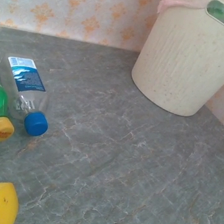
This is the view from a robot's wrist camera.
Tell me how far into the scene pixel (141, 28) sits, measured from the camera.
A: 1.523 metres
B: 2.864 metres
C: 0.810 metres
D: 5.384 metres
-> C: 0.810 metres
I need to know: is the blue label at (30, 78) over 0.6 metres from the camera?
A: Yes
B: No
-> B: No
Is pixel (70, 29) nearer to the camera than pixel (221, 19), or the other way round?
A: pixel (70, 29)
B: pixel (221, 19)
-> B: pixel (221, 19)
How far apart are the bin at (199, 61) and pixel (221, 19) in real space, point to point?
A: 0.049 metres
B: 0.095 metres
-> B: 0.095 metres
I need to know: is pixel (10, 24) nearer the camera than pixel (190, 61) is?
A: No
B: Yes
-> A: No
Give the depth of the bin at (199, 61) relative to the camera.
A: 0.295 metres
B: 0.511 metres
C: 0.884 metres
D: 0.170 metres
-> B: 0.511 metres
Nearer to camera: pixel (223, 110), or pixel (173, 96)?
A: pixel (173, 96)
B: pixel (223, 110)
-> A: pixel (173, 96)
